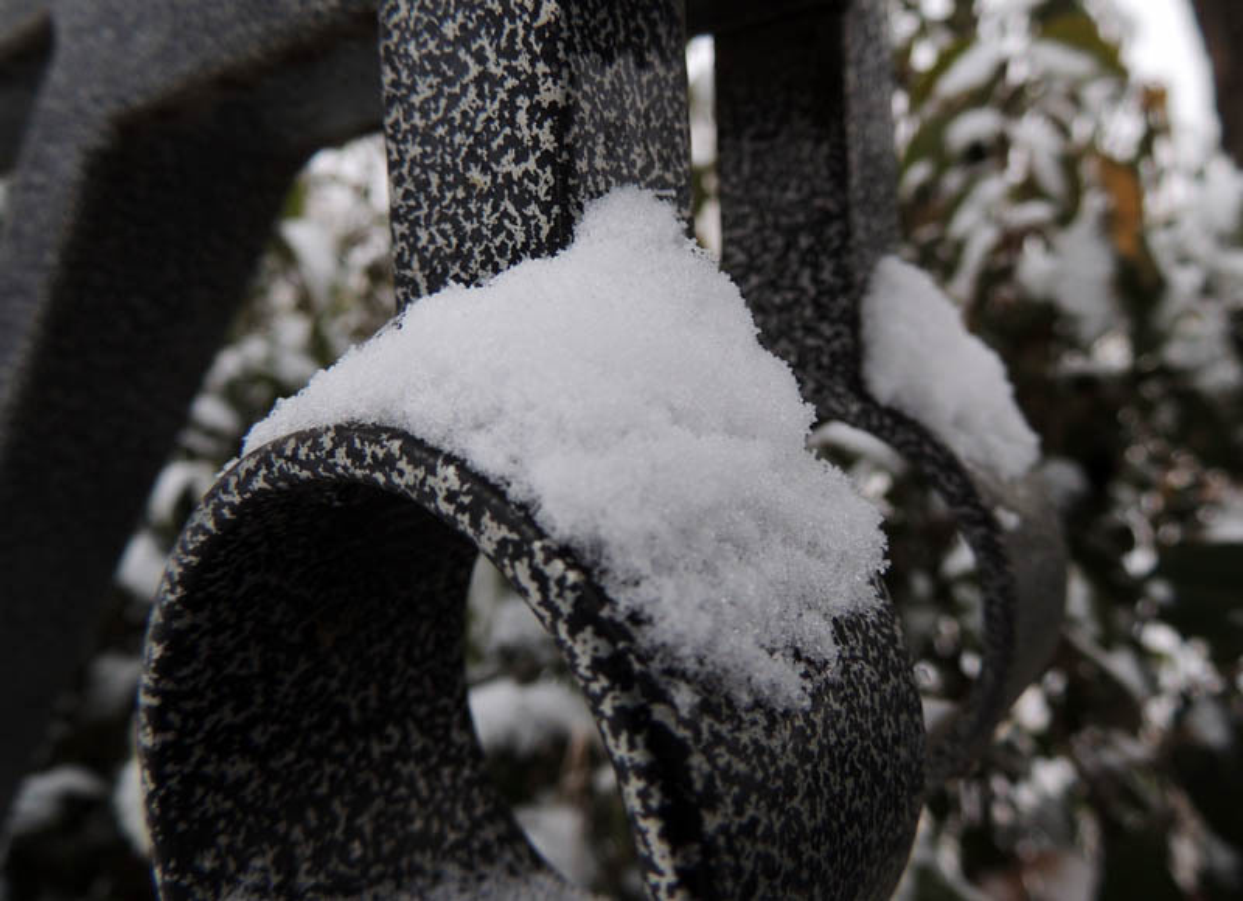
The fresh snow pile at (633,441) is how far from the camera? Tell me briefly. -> In camera coordinates, the fresh snow pile at (633,441) has a depth of 10.9 cm.
